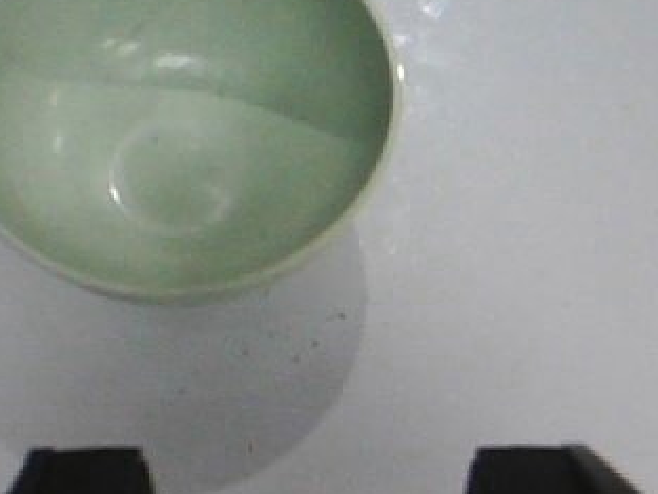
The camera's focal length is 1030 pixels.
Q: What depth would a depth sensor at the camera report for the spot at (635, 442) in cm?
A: 33.5 cm
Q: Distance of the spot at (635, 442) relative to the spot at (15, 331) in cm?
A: 20.3 cm
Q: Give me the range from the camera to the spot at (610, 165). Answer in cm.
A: 37.4 cm
